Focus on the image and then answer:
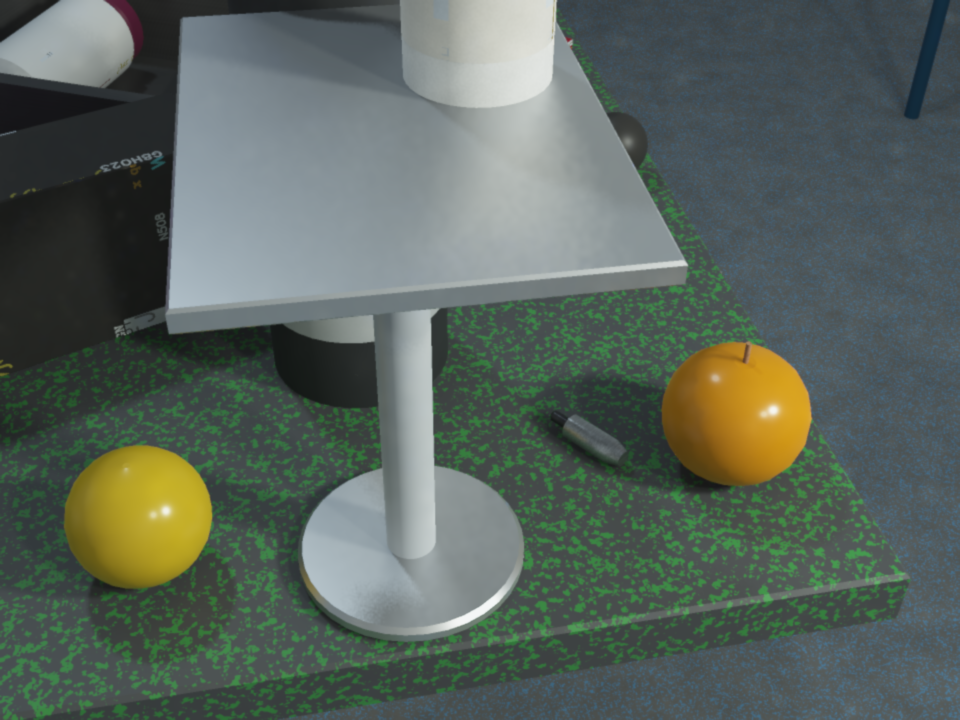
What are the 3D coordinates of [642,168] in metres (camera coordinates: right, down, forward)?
(0.102, -0.121, 0.746)

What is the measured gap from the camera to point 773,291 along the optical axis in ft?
5.965

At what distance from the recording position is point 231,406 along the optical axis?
568 millimetres

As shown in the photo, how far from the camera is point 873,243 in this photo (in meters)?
1.923

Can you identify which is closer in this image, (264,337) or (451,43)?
(451,43)

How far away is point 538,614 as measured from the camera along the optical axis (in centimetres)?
47.3

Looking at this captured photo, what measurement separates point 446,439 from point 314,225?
24.2 centimetres

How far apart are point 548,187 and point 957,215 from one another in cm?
183.8

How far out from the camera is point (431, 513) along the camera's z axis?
1.560 ft

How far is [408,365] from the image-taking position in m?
0.420

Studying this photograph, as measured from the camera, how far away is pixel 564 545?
1.646 feet

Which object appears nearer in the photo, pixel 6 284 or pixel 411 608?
pixel 411 608

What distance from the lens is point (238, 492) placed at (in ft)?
1.720

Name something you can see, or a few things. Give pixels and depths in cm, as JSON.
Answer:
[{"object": "jar", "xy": [75, 43], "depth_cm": 75.6}]

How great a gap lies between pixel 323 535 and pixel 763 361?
20.0cm

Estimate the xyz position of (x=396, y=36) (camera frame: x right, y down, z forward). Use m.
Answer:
(-0.029, -0.114, 0.417)

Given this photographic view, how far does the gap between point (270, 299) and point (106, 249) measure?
0.311 m

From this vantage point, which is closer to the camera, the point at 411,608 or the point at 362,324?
the point at 411,608
